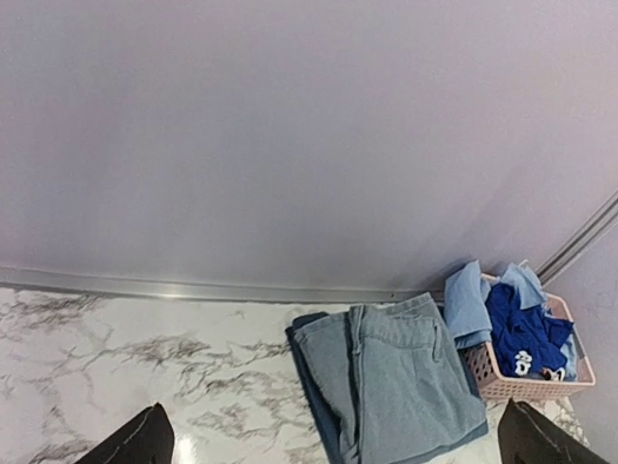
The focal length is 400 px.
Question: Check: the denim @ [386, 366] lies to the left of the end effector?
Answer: No.

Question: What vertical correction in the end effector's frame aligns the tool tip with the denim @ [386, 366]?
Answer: 0.254 m down.

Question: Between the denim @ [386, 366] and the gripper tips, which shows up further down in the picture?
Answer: The gripper tips.

